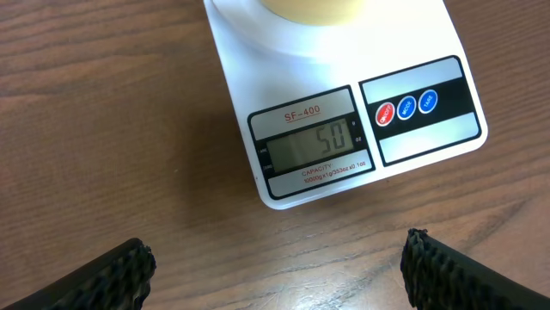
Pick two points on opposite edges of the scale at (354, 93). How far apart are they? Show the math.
Physical size ≈ 15.2 cm
Edges: (235, 107), (459, 39)
Apparent size = sqrt((459 - 235)^2 + (107 - 39)^2) = 234 px
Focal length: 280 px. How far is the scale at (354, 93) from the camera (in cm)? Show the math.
Depth = focal length * physical size / apparent size = 280 * 15.2 / 234 = 18.2 cm
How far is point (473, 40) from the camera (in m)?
0.203
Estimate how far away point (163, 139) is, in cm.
19.3
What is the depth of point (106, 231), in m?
0.184
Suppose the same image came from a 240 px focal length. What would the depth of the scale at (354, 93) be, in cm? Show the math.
Depth = focal length * physical size / apparent size = 240 * 15.2 / 234 = 15.6 cm
